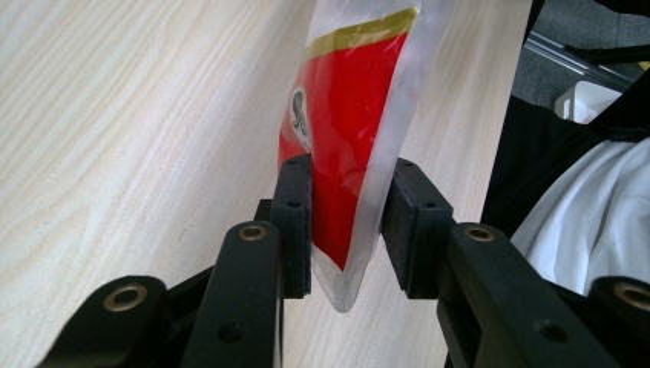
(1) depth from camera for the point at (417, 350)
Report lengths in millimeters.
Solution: approximately 201mm
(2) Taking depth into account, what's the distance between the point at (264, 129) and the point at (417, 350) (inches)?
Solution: approximately 6.8in
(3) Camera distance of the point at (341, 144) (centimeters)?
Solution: approximately 8.5cm
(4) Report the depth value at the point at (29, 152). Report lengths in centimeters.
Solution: approximately 20.1cm
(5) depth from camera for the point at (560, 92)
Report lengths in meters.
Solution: approximately 1.119m
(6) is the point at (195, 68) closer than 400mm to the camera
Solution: yes
